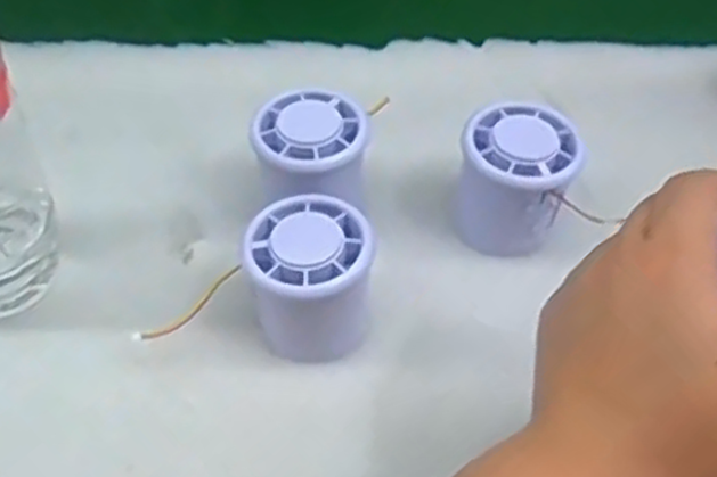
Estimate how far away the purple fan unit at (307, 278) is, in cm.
38.4
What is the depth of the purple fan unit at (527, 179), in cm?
42.0
